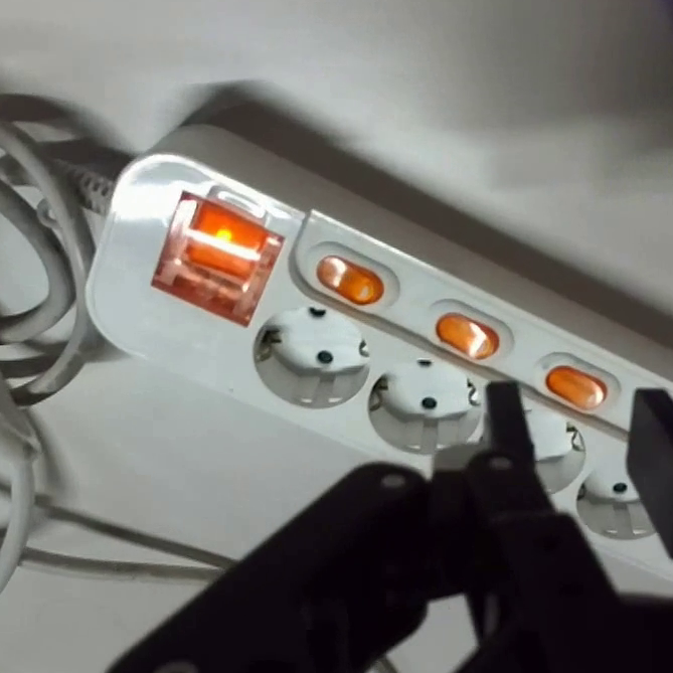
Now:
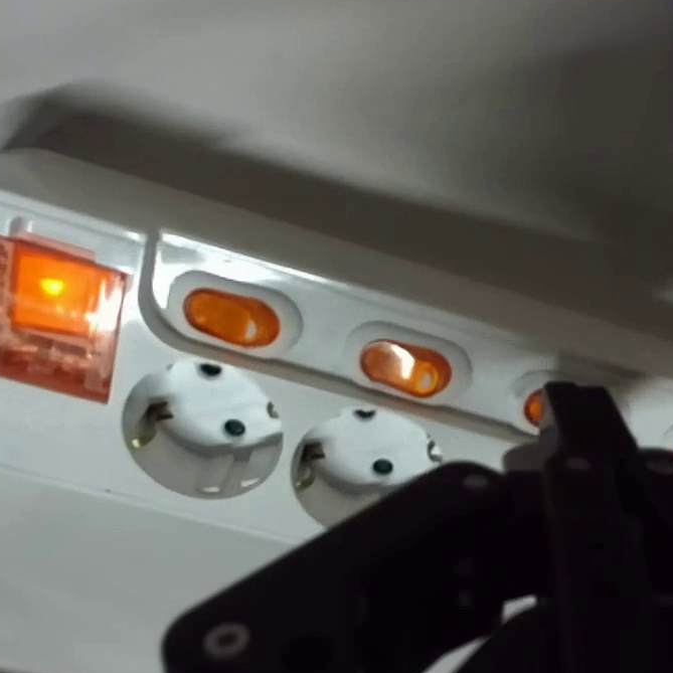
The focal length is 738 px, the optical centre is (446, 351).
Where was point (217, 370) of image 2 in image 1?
[321, 313]
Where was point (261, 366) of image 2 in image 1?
[364, 318]
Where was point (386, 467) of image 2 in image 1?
[432, 403]
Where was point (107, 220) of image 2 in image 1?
[278, 199]
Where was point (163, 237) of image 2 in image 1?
[314, 215]
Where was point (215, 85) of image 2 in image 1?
[358, 101]
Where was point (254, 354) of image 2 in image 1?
[360, 309]
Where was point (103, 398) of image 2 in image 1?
[244, 323]
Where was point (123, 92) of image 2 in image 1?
[287, 94]
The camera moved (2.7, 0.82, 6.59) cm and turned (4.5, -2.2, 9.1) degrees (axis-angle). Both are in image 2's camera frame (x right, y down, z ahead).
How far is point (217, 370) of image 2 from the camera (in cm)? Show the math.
Same point in image 1: (321, 313)
Lens distortion: small
With the camera's turn undone = (321, 313) rotated by (-4.5, 2.2, -9.1) degrees = (350, 389)
Shift in x = 350 − 217 = 133 px
Pixels from centre = 350 − 446 = -96 px
Depth = (focal length × move right − pixels from centre × move ahead) ÷ shift = (738 × 2.7 − (-96) × 6.59) ÷ 133 = (1992.6 − (-632.64)) ÷ 133 = 2625.24 ÷ 133 = 19.7 cm
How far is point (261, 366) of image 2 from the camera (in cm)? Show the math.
Same point in image 1: (364, 318)
Lens distortion: small
With the camera's turn undone = (364, 318) rotated by (-4.5, 2.2, -9.1) degrees = (393, 387)
Shift in x = 393 − 261 = 132 px
Pixels from centre = 393 − 446 = -53 px
Depth = (focal length × move right − pixels from centre × move ahead) ÷ shift = (738 × 2.7 − (-53) × 6.59) ÷ 132 = (1992.6 − (-349.27)) ÷ 132 = 2341.87 ÷ 132 = 17.7 cm
